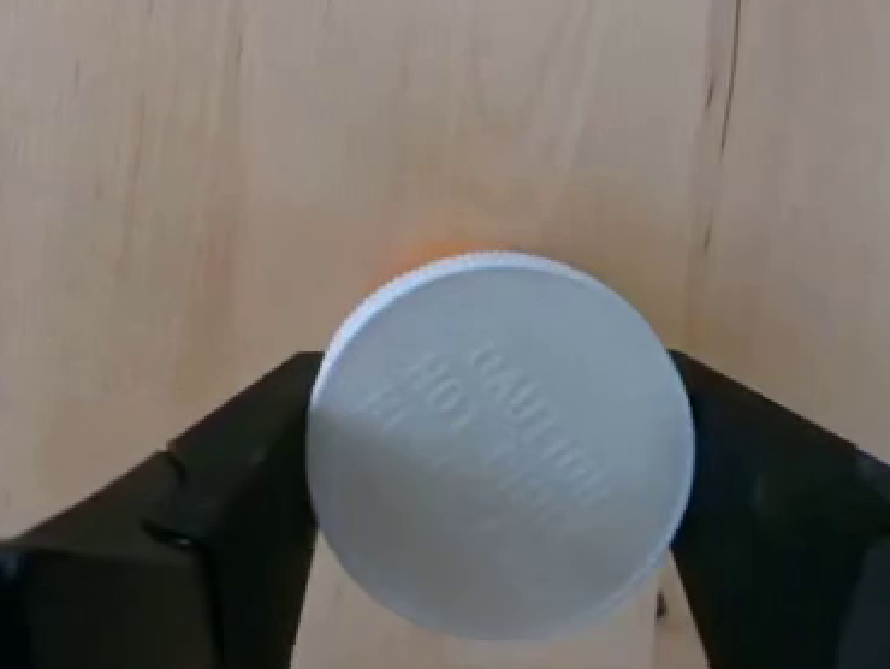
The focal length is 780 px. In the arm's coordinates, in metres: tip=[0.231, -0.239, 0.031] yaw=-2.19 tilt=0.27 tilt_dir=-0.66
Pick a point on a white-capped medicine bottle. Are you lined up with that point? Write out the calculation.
White-capped medicine bottle: at (499, 446)
Where the gripper would land: (493, 392)
Offset right in the image ~ -0.001 m
Offset up in the image ~ 0.000 m
Image right, in the arm's axes = (cos(yaw), sin(yaw)) = (cos(-2.19), sin(-2.19)) = (-0.580, -0.814)
Image up, in the arm's axes = (-sin(yaw), cos(yaw)) = (0.814, -0.580)
Move = offset right * image right + offset up * image up = -0.001 * (-0.580, -0.814) + 0.000 * (0.814, -0.580) = (0.001, 0.001) m
Target = tip + move = (0.231, -0.239) + (0.001, 0.001) = (0.232, -0.238) m
Distance to move = sqrt(0.001**2 + 0.001**2) = 0.001 m
Lined up (within 0.02 m)? 0.001 < 0.02, so yes
